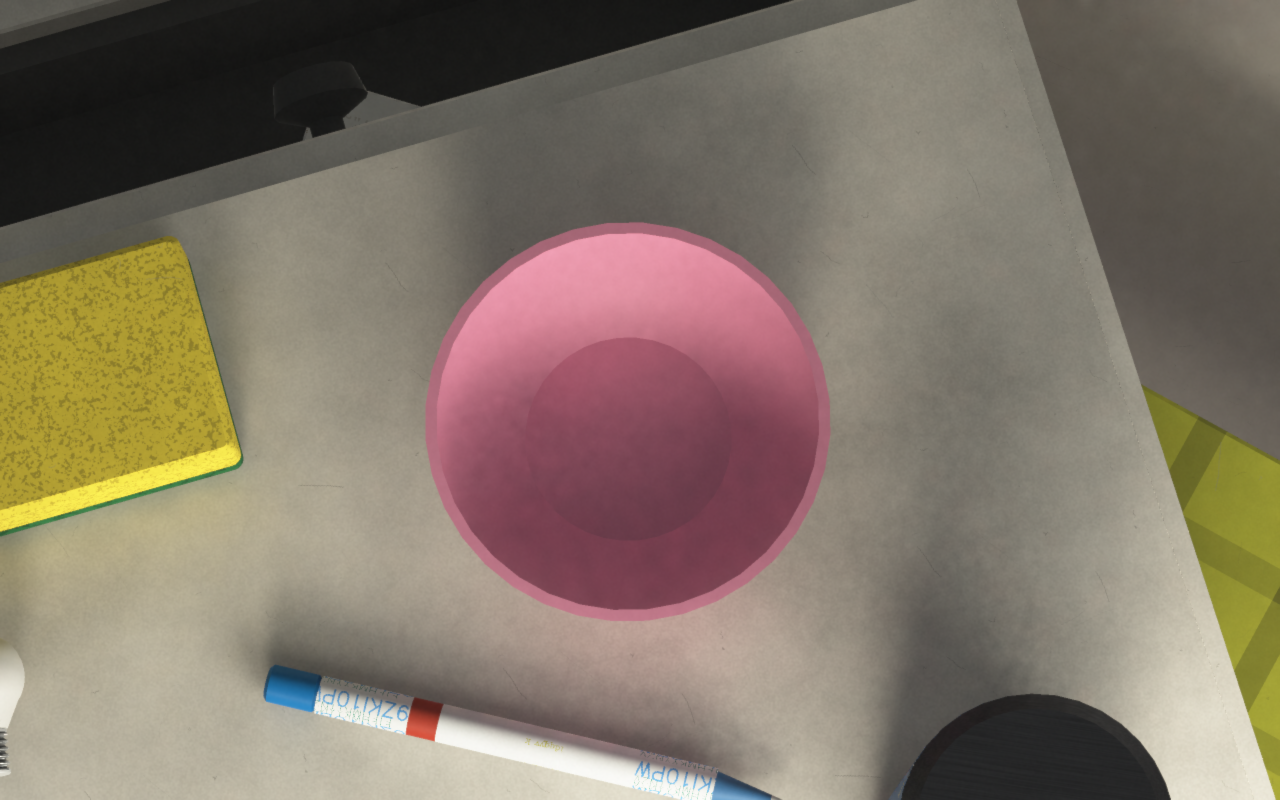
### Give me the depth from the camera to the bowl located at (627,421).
1.063 metres

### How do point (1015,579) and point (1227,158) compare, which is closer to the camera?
point (1015,579)

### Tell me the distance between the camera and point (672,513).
1.059 metres

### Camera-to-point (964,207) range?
1.078 metres

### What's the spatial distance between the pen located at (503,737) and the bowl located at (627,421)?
0.092 metres

